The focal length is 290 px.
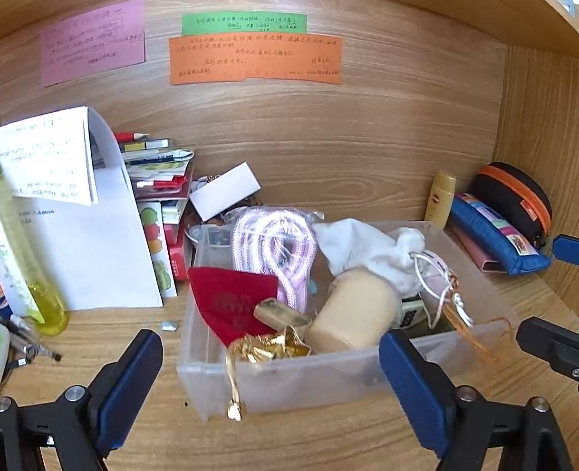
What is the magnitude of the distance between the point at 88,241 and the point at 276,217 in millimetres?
181

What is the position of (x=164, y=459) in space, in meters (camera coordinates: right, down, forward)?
(-0.086, 0.157, 0.146)

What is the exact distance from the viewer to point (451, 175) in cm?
37.9

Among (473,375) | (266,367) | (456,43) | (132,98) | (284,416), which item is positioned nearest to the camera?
(266,367)

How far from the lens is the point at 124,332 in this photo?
24.5 centimetres

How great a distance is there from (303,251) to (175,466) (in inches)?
8.05

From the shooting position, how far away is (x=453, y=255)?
0.878 ft

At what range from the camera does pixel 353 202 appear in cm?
42.3

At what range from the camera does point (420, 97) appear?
36.0 cm

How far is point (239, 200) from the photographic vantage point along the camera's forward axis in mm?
304

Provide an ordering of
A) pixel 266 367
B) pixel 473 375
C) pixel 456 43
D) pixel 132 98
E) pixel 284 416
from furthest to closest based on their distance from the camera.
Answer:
pixel 456 43 > pixel 132 98 > pixel 473 375 > pixel 284 416 > pixel 266 367

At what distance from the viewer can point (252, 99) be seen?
0.323 metres

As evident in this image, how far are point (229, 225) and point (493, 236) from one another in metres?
0.341

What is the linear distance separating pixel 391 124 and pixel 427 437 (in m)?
0.393

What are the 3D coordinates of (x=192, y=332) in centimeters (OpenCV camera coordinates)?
(-5.9, 5.9, 16.5)

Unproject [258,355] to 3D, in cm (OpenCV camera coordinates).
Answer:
(-1.8, 7.2, 16.6)

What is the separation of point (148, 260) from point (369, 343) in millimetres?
208

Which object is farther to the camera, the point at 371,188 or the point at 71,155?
the point at 371,188

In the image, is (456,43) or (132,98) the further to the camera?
(456,43)

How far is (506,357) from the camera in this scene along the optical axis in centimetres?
22.6

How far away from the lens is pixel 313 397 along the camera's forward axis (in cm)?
18.6

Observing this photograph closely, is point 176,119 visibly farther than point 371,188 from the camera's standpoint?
No

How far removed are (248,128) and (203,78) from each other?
0.274 ft
